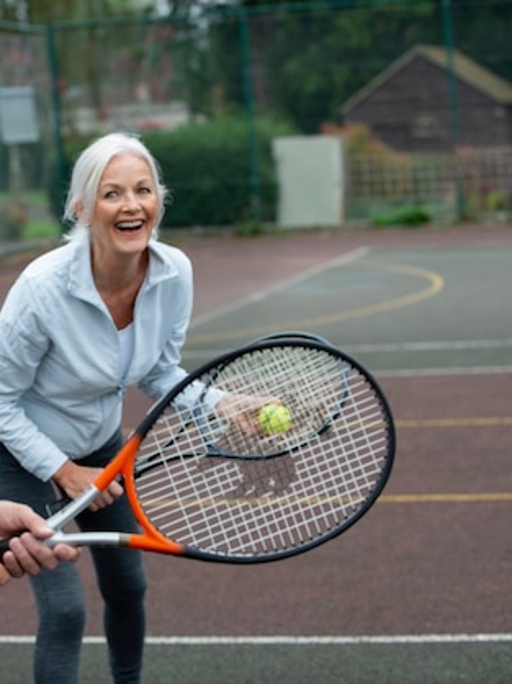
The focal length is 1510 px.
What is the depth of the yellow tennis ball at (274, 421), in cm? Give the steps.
Edges: (257, 418), (291, 418)
Actual size ≈ 8.2 cm
Size in the image = 291 - 257 = 34 px
Distance = focal length * actual size / size in the image = 1510 * 8.2 / 34 = 364.2 cm
